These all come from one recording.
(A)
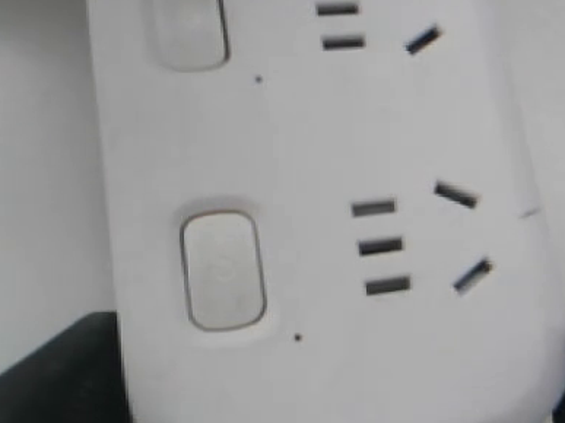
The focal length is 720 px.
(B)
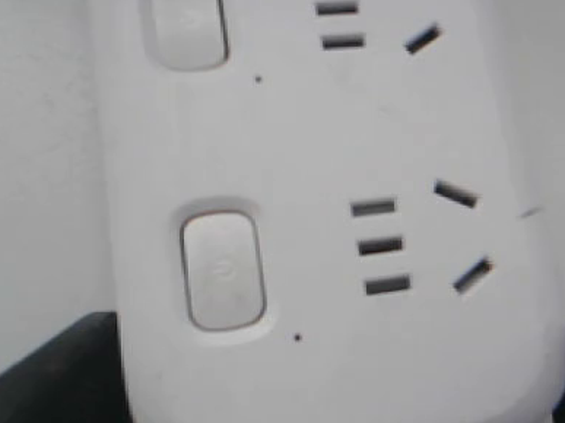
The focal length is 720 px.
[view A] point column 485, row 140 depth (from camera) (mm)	112
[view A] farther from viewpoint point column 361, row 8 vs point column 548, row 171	point column 548, row 171
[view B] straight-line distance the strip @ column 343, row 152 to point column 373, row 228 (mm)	12
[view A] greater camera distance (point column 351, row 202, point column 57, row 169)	point column 57, row 169
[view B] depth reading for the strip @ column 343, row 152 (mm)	105
